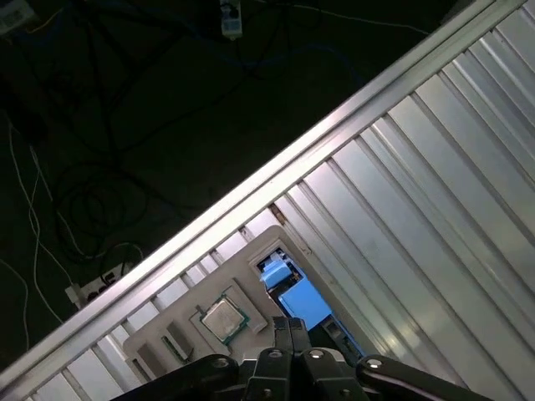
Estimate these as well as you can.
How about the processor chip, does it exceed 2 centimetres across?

Yes

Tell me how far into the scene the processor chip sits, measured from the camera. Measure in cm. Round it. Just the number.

33

